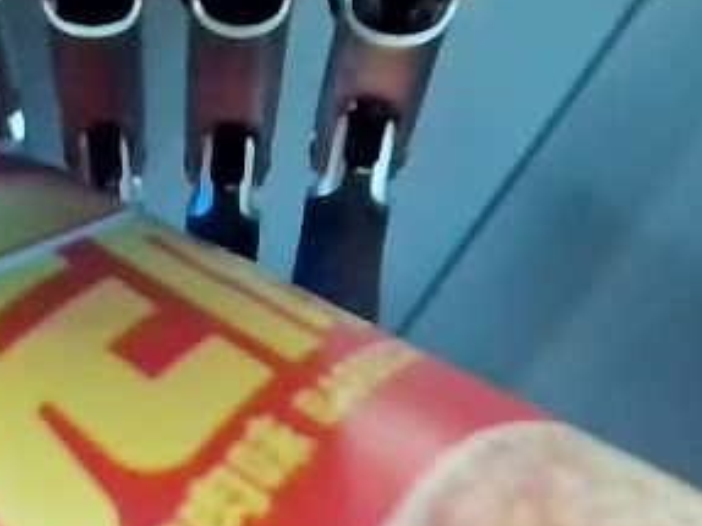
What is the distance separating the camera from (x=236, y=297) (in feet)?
0.262

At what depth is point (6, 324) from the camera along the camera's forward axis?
70mm

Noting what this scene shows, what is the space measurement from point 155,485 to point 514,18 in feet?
0.908

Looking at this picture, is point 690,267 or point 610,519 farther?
point 690,267

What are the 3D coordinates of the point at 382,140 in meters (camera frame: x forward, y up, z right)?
(0.123, 0.018, 0.004)

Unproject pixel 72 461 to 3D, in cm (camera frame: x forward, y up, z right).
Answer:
(6.1, -1.7, -2.3)

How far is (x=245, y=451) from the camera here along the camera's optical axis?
0.210ft

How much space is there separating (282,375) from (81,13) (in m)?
0.066

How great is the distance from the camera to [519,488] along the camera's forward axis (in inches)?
2.62

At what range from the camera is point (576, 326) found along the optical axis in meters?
0.259

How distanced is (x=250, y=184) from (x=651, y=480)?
8.9 centimetres

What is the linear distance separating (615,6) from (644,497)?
264 millimetres

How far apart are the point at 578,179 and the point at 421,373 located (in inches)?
8.47

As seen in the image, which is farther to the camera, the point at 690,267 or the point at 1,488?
the point at 690,267

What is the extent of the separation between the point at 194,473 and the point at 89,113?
0.077 m

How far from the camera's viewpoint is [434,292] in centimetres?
27.0

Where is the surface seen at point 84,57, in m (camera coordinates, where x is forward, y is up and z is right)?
(0.110, 0.031, -0.039)

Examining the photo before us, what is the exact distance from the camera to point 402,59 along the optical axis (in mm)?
112

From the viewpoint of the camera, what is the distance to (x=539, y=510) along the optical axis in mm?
66

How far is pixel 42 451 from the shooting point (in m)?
0.061
